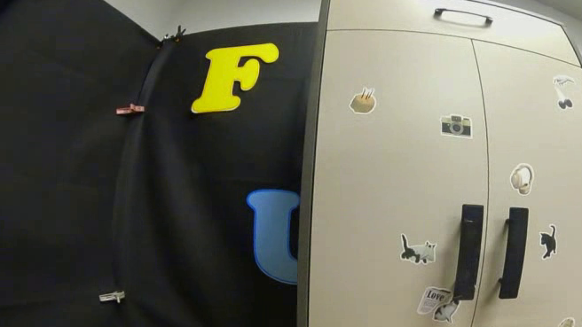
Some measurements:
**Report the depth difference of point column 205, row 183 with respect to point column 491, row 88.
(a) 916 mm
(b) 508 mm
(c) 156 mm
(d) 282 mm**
(b)

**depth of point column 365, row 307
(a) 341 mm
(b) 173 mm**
(a)

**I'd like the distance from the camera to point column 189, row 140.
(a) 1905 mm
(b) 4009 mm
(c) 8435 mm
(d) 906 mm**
(d)

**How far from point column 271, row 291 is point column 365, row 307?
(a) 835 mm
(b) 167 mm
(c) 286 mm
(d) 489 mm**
(d)

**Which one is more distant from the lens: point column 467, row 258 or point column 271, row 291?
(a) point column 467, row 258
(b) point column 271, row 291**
(b)

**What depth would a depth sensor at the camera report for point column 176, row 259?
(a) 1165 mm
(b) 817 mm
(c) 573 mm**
(b)

